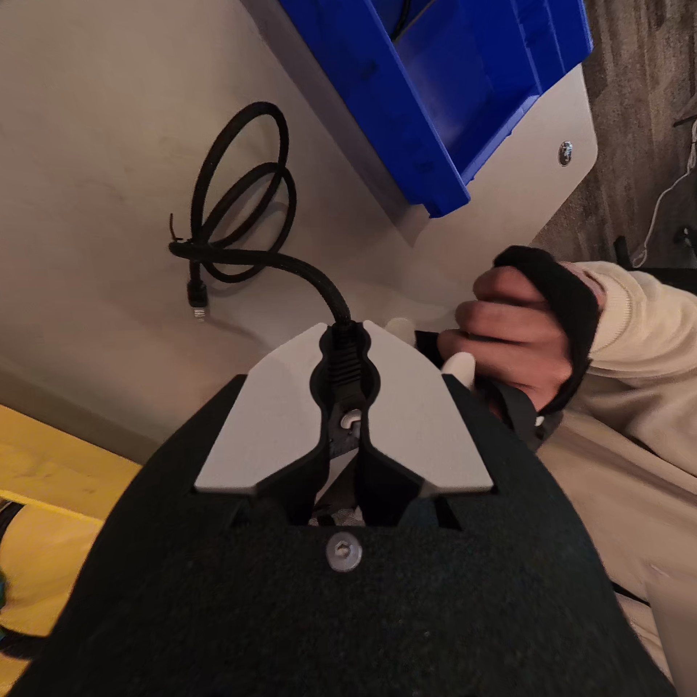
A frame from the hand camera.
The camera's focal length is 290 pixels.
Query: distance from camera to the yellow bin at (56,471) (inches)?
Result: 8.8 inches
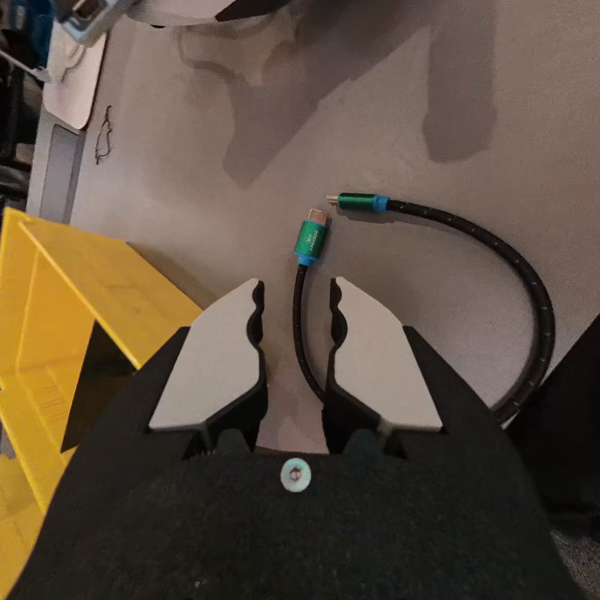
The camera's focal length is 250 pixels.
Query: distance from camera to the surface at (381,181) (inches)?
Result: 7.0 inches
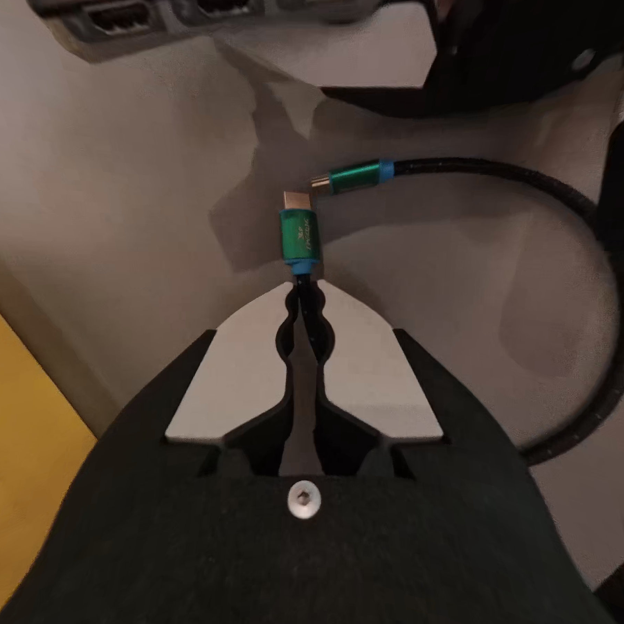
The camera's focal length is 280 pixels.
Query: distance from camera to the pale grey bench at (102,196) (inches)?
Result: 6.9 inches
